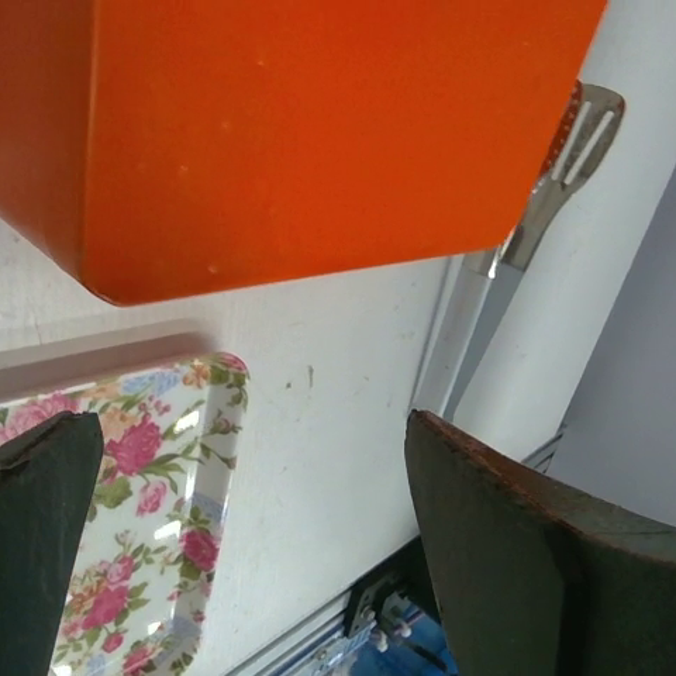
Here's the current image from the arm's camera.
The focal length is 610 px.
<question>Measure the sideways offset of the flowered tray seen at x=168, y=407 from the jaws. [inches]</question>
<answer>1.4in left</answer>
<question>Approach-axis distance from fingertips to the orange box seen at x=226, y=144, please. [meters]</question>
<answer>0.043m</answer>
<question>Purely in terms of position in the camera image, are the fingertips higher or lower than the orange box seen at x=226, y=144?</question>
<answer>Lower</answer>
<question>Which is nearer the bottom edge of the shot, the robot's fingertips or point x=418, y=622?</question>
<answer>Point x=418, y=622</answer>
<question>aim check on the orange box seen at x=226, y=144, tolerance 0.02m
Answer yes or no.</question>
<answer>No</answer>
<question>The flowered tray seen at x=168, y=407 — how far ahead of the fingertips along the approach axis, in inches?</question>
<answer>2.6in</answer>
